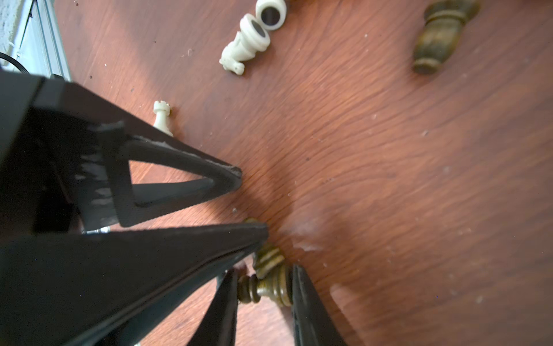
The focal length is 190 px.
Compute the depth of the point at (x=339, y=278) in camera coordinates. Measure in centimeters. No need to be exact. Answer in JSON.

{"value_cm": 9}

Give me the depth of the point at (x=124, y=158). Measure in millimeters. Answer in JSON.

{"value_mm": 67}

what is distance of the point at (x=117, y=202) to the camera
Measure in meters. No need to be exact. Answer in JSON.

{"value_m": 0.08}

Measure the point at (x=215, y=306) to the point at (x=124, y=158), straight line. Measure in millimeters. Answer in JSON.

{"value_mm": 57}

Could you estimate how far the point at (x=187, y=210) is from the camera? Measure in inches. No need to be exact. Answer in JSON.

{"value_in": 5}

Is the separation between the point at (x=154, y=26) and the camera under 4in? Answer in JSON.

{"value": false}

